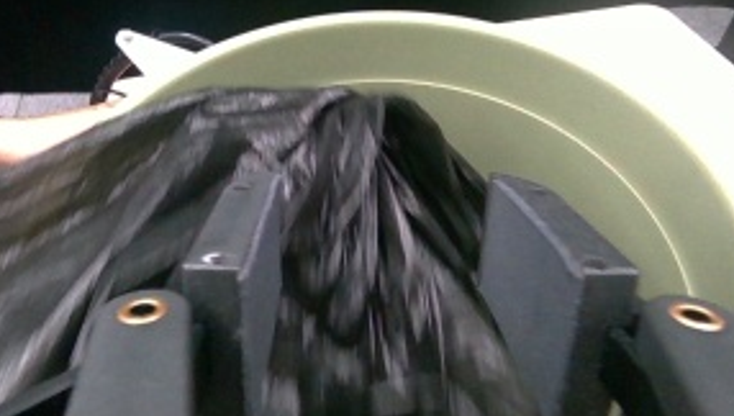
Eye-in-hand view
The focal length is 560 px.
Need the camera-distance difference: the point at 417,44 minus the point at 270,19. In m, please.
-0.970
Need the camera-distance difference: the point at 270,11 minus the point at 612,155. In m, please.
0.980
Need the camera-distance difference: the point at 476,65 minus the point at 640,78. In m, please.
-0.291
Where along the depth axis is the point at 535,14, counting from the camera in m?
1.353
